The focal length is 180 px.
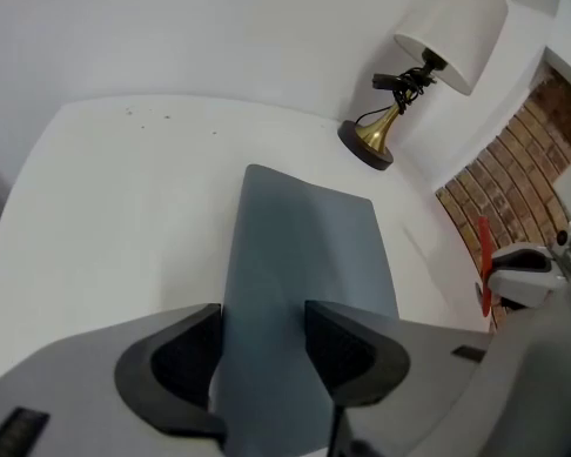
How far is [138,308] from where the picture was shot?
0.082 meters

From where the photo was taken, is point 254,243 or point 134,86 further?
point 134,86

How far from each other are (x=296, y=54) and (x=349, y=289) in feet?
1.127

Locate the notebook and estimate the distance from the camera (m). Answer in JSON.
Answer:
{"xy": [303, 266], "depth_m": 0.129}

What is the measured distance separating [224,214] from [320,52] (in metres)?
0.322

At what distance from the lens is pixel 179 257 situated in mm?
108

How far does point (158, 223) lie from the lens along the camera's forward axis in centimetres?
11.1

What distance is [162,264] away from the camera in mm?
101

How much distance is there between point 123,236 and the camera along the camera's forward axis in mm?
95

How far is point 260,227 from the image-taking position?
12.7 cm

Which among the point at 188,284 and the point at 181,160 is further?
the point at 181,160

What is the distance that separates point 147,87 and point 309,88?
0.285 meters

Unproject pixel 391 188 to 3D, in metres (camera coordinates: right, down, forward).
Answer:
(0.206, -0.073, 0.315)

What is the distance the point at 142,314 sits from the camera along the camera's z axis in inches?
3.24

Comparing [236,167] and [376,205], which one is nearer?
[236,167]

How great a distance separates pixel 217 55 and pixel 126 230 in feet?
0.887

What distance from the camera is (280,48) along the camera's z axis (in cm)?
20.0

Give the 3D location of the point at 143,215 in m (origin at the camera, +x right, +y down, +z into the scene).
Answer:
(-0.106, -0.008, 0.109)
